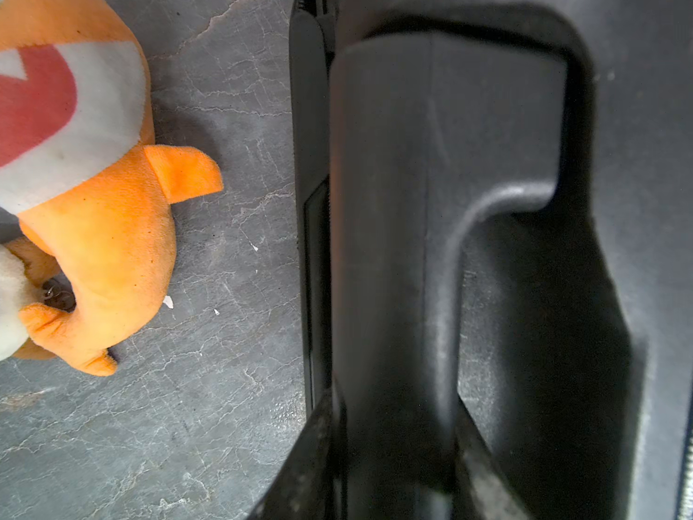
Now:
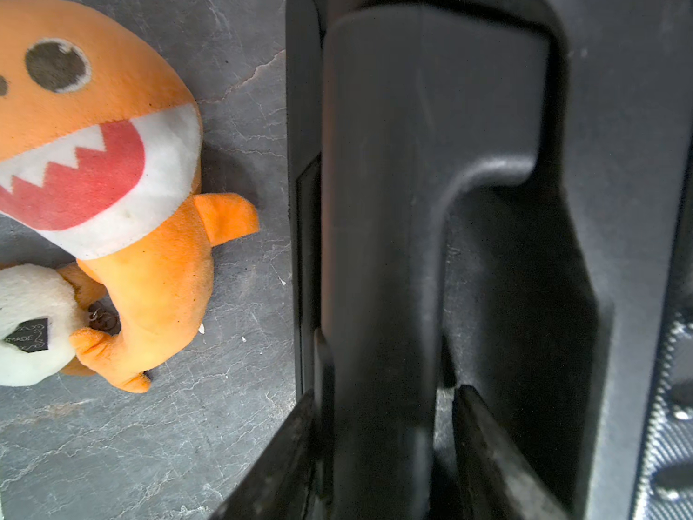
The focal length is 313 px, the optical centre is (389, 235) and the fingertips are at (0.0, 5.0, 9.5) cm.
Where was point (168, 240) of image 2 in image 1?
[113, 189]
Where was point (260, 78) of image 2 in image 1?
[216, 30]
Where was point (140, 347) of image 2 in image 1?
[95, 317]
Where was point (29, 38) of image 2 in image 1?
out of view
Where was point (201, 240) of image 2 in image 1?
[155, 194]
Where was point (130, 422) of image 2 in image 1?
[98, 410]
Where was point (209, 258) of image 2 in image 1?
[167, 216]
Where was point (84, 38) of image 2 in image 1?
out of view
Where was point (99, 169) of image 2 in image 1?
[22, 100]
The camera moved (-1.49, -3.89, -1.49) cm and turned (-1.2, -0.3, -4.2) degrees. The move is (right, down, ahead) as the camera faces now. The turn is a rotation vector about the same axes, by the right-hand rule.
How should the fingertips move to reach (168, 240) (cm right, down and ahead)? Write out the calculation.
In image 1: (113, 189)
Lens distortion: small
Corrected for the turn = (113, 189) rotated by (1.2, 0.3, 4.2) degrees = (119, 162)
Shift in y = 162 - 240 = -78 px
Pixels from centre = 162 - 235 = -73 px
Depth = (focal length * move down - pixels from centre * move ahead) / shift = (313 * (-3.89) - (-73) * (-1.49)) / (-78) = (-1217.57 - 108.77) / (-78) = -1326.34 / (-78) = 17.0 cm
Right of the camera = (x - centre x) * depth / focal length = (168 - 389) * 17.0 / 313 = -12.0 cm
Down from the camera = (y - centre y) * depth / focal length = (240 - 235) * 17.0 / 313 = 0.3 cm
From the fingertips = (right, down, depth) - fingertips = (-12.0, 0.3, 17.0) - (0.0, 5.0, 9.5) = (-12.0, -4.7, 7.5) cm
If I closed now, would that point be between the fingertips? no
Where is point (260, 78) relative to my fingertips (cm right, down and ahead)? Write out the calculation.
In image 1: (216, 30)
Lens distortion: small
Corrected for the turn = (216, 30) rotated by (1.2, 0.3, 4.2) degrees = (232, 9)
Shift in y = 9 - 78 = -69 px
Pixels from centre = 9 - 235 = -226 px
Depth = (focal length * move down - pixels from centre * move ahead) / shift = (313 * (-3.89) - (-226) * (-1.49)) / (-69) = (-1217.57 - 336.74) / (-69) = -1554.31 / (-69) = 22.5 cm
Right of the camera: about -9.3 cm
Down from the camera: about -10.6 cm
From the fingertips = (right, down, depth) - fingertips = (-9.3, -10.6, 22.5) - (0.0, 5.0, 9.5) = (-9.3, -15.6, 13.0) cm
If I closed now, would that point be between the fingertips? no
